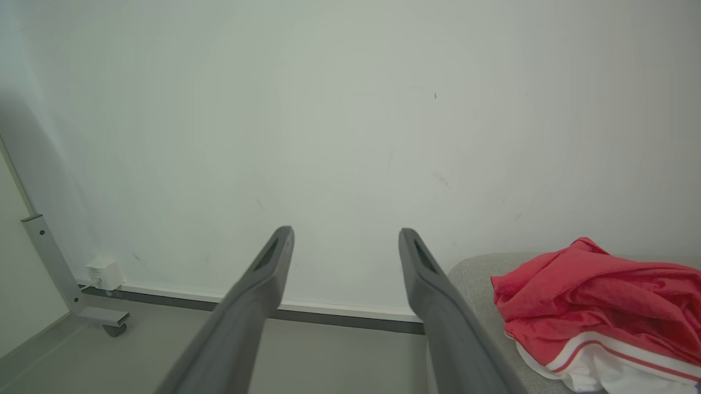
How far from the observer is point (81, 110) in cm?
65.9

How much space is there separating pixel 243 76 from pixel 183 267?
1.893 feet

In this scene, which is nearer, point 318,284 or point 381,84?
point 381,84

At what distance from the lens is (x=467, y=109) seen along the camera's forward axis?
19.50 inches

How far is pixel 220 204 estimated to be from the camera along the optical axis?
0.681 metres

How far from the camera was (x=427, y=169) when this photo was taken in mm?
553

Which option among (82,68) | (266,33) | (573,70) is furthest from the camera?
(82,68)

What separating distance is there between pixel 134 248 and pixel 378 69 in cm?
86.0

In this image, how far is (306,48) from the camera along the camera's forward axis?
0.506 metres

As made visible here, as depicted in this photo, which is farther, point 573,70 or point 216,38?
point 216,38

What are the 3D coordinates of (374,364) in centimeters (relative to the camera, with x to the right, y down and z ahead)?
(5.9, 35.9, 64.5)

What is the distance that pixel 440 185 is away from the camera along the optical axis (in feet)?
1.839

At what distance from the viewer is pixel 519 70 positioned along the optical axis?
45.5 centimetres

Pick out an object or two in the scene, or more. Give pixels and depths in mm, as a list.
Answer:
- seat [470,273]: 429 mm
- clothing [597,296]: 223 mm

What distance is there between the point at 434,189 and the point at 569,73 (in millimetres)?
300

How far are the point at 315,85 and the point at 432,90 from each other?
8.89 inches

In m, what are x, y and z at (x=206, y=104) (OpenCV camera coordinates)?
(-0.318, -0.251, 0.587)

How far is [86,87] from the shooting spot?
24.82 inches
